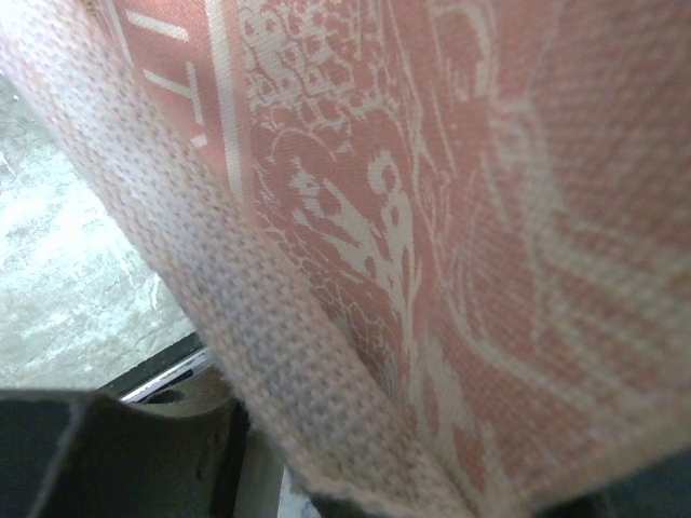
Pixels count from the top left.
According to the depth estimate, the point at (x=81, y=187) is 193 mm from the camera.
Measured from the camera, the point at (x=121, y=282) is 225 mm away.
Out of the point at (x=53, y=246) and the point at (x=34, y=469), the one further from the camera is the point at (x=53, y=246).
